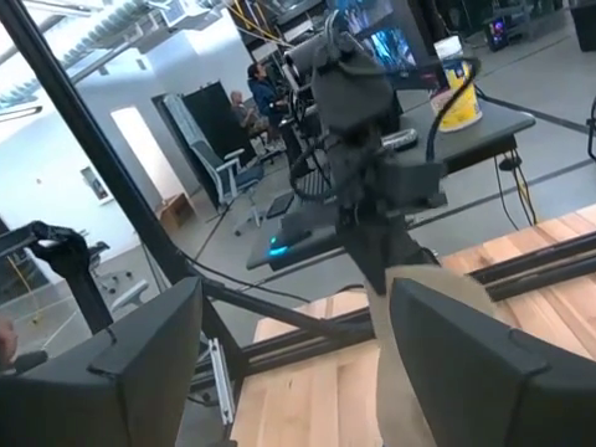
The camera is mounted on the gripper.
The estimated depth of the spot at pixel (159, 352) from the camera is 7 cm.
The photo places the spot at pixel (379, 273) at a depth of 41 cm.
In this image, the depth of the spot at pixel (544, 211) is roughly 250 cm.
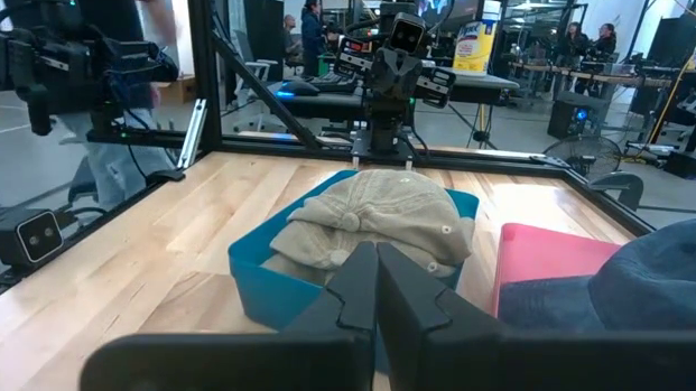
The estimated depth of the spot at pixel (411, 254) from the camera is 29 cm.
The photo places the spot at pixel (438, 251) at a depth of 29 cm.
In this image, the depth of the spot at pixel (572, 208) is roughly 60 cm.
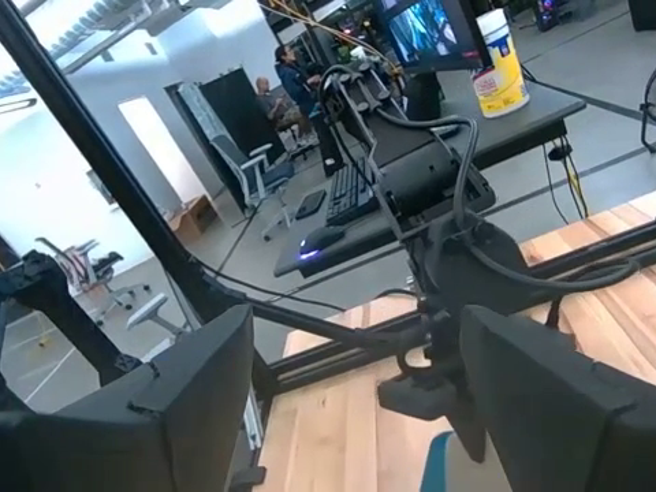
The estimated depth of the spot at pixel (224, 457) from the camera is 8 cm.
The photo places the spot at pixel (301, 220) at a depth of 135 cm.
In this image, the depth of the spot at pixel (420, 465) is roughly 54 cm.
